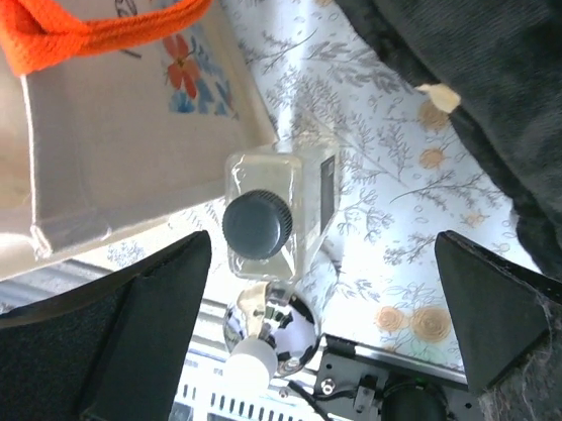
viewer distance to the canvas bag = 7in
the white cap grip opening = 1in
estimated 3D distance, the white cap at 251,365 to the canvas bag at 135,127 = 6in
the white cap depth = 9in
